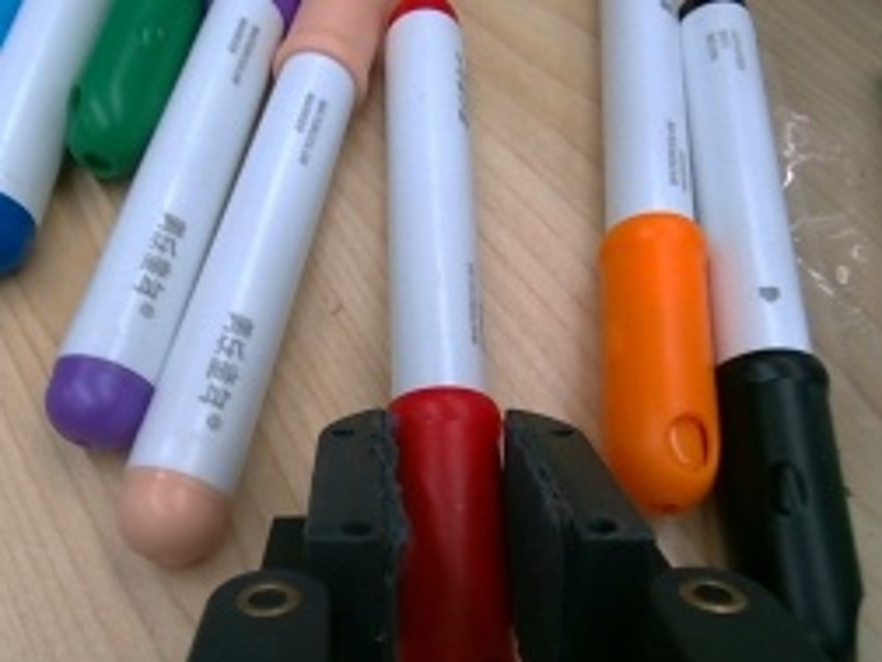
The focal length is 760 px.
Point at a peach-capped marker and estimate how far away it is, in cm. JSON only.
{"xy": [187, 460], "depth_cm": 10.1}
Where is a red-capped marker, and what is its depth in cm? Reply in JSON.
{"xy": [453, 642], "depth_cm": 8.0}
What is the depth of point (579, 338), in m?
0.129
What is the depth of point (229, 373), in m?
0.106
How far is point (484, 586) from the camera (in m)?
0.083
